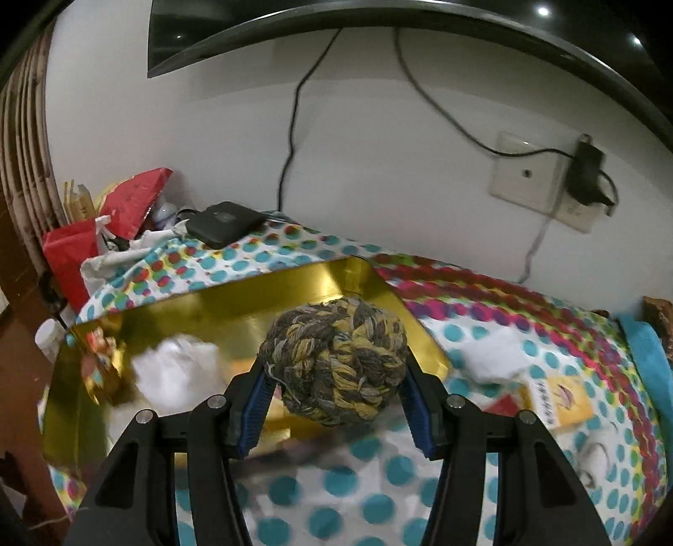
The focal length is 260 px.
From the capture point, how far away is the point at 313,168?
0.35 meters

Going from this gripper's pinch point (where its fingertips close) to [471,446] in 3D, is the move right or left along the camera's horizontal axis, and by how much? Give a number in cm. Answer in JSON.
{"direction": "right", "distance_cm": 3.6}

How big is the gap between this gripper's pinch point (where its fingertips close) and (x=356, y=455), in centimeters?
9.5

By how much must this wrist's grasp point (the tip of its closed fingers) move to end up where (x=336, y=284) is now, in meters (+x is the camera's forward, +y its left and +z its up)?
(0.144, 0.001, 0.038)

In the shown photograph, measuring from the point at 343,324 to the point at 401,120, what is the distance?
29.1 cm

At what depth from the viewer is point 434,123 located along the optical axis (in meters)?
0.25

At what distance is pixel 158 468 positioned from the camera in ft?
0.15

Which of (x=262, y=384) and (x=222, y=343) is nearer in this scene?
(x=262, y=384)

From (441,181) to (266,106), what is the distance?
27.8 centimetres

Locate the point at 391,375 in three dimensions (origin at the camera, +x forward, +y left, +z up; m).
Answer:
(0.086, -0.020, -0.032)

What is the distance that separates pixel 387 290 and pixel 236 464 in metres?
0.19

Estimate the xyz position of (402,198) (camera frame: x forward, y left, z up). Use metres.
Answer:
(0.331, -0.090, 0.117)

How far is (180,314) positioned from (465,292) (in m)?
0.33

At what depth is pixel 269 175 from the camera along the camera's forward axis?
39.0 centimetres

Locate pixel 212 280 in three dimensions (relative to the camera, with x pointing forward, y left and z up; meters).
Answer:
(0.310, 0.160, 0.006)

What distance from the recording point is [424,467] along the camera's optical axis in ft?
0.49

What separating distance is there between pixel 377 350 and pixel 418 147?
0.29m

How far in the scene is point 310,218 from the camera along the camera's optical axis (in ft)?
1.34

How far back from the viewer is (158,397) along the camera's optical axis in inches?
5.02

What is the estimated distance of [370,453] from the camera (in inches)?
6.36

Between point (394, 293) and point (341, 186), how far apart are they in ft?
0.68

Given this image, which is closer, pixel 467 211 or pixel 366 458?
pixel 366 458

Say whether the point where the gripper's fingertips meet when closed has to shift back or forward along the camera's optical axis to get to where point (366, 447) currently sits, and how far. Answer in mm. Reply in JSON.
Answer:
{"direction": "forward", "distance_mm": 37}

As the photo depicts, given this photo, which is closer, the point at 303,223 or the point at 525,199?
the point at 525,199

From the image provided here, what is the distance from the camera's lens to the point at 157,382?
13.2 centimetres

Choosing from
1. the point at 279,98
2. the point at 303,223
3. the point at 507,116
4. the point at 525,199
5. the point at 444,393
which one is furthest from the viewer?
the point at 303,223

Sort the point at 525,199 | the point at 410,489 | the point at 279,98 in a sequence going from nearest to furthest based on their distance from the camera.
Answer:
the point at 410,489 → the point at 525,199 → the point at 279,98
